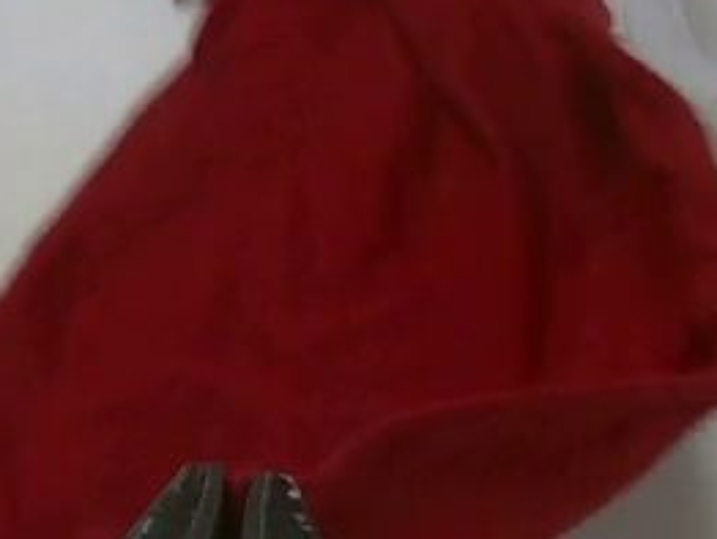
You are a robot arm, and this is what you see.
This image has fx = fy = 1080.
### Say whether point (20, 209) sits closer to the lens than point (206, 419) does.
No.

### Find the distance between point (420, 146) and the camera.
42.5 cm.

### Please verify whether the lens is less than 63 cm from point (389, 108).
Yes.

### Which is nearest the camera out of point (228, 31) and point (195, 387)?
Point (195, 387).

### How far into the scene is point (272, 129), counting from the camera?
44.8 cm.

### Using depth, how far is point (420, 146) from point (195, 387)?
12.7 cm.

